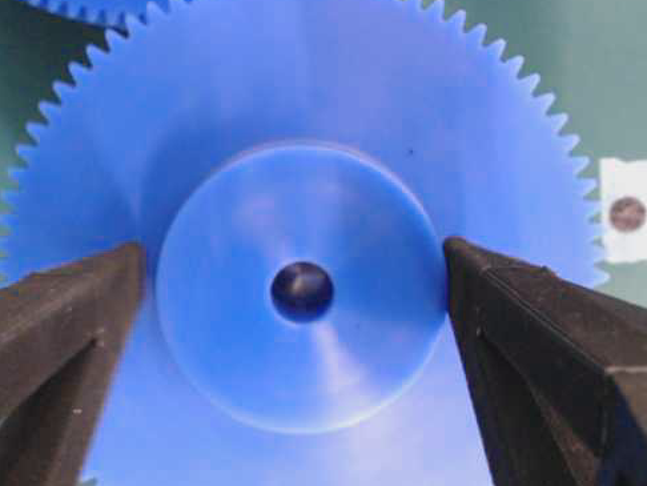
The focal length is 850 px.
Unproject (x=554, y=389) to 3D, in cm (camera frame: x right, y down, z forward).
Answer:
(3.1, 2.0, 11.4)

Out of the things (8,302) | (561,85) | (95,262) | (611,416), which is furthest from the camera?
(561,85)

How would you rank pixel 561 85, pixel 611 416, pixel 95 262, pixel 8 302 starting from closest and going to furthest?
pixel 611 416 < pixel 8 302 < pixel 95 262 < pixel 561 85

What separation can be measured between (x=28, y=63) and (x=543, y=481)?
0.639 ft

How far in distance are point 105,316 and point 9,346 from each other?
32mm

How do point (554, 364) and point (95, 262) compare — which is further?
point (95, 262)

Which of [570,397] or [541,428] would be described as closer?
[570,397]

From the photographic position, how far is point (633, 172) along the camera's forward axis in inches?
9.74

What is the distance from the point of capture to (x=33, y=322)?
119mm

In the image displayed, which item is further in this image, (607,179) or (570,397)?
(607,179)

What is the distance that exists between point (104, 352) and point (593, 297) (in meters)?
0.081

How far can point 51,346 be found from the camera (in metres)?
0.124

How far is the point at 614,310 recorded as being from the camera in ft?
0.382

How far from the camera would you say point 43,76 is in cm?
25.2

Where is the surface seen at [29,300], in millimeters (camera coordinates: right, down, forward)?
(-43, 8, 124)

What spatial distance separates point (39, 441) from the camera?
130 mm

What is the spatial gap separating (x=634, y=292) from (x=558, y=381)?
15.9 cm

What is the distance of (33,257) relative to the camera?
0.163 metres

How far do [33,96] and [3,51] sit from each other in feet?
0.052

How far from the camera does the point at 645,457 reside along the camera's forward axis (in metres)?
0.092

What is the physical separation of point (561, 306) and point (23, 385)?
7.6 centimetres

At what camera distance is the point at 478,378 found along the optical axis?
14.6cm

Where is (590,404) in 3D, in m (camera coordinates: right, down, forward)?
(0.032, 0.020, 0.104)
